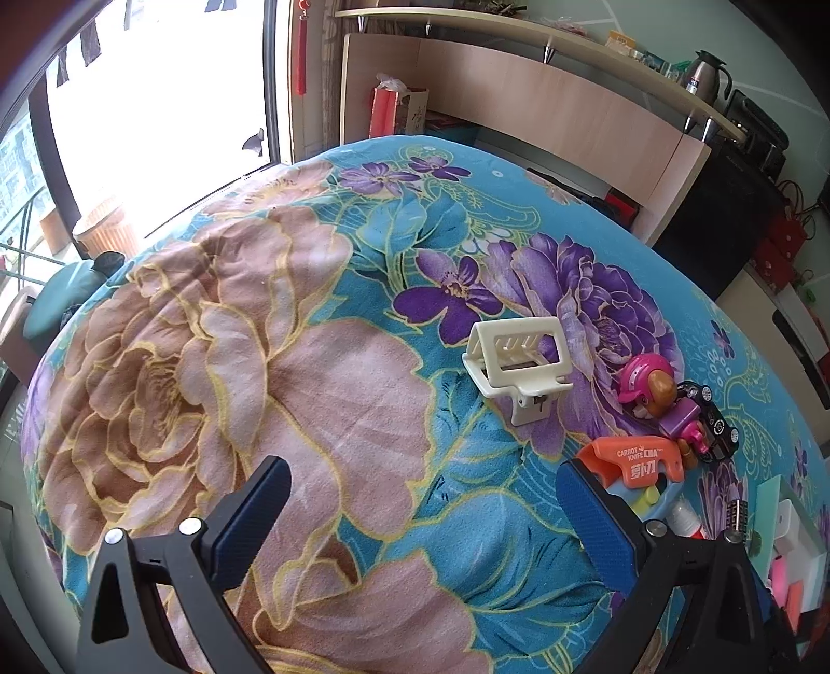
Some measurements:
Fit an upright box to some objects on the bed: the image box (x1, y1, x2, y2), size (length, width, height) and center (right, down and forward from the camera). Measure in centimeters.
1. white plastic stand: [462, 317, 573, 426], [5.1, 4.6, 2.9], [5.6, 1.6, 15.3] cm

